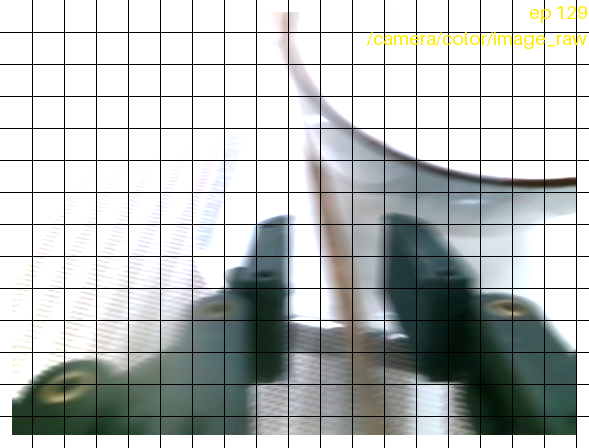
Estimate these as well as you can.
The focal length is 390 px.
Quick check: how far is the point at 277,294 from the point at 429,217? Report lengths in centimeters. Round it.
~4 cm
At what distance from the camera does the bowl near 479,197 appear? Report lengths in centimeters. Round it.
The camera is 9 cm from the bowl near 479,197.
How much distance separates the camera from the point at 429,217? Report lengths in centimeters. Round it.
Its depth is about 9 cm.
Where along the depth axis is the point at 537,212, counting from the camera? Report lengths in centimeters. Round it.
The depth is 9 cm.
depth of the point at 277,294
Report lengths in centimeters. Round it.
7 cm from the camera.
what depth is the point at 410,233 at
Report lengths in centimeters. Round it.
Its depth is about 9 cm.
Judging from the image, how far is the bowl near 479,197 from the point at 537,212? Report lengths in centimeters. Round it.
Roughly 2 cm in a straight line.
